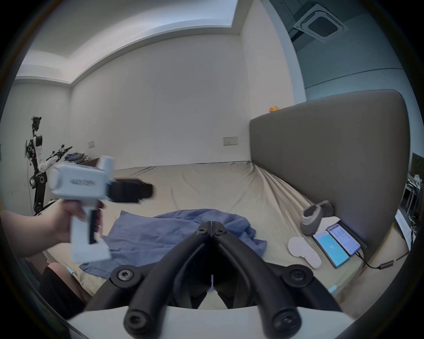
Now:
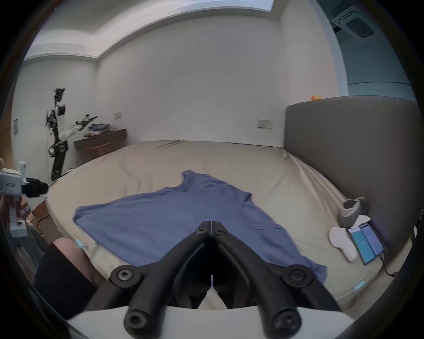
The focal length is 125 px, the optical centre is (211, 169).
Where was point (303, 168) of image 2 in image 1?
[267, 180]
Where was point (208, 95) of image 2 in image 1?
[174, 120]
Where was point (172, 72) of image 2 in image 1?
[139, 98]
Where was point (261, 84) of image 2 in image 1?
[223, 103]
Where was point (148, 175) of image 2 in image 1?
[121, 206]
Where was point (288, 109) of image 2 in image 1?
[250, 123]
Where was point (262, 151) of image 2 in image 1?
[228, 168]
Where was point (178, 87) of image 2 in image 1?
[145, 113]
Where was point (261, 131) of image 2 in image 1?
[227, 148]
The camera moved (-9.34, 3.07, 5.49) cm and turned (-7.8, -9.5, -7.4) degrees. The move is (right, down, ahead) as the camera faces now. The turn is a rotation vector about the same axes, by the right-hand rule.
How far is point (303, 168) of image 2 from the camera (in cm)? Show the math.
Same point in image 1: (267, 180)
Lens distortion: too large to triangulate
Estimated depth ≈ 69.4 cm
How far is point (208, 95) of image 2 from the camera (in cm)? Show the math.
Same point in image 1: (174, 120)
Lens distortion: too large to triangulate
Estimated depth ≈ 129.0 cm
